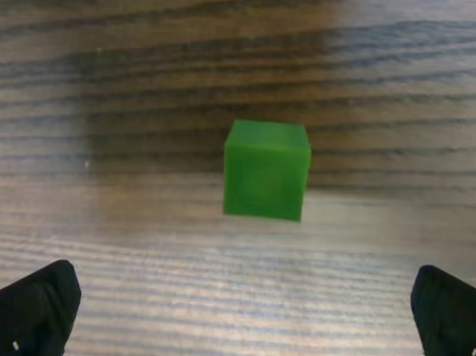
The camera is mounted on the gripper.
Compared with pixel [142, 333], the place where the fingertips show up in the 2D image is higher.
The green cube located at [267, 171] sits 0.033 m from the gripper's fingertips.
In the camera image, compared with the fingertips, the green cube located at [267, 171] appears higher.
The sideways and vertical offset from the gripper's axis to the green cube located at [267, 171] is 0.007 m to the right and 0.026 m up.
